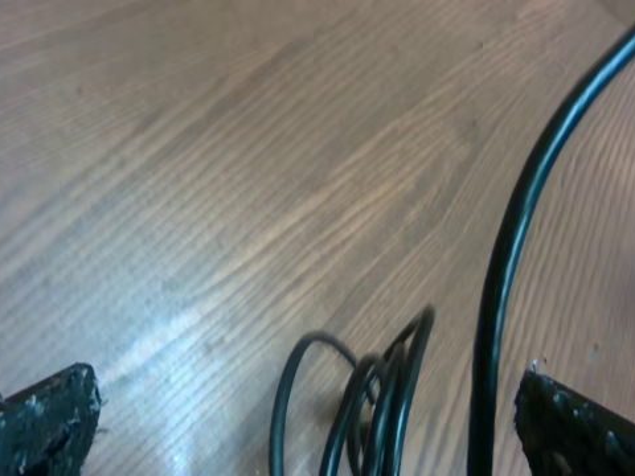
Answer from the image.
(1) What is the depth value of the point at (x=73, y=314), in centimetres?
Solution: 23.4 cm
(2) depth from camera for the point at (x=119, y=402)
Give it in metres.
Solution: 0.223 m
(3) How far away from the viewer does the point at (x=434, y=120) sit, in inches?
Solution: 16.7 in
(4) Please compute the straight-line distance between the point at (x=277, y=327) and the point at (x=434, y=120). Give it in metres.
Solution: 0.269 m
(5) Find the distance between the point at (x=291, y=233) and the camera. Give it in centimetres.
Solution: 30.7 cm
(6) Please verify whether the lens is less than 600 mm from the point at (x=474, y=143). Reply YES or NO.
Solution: YES
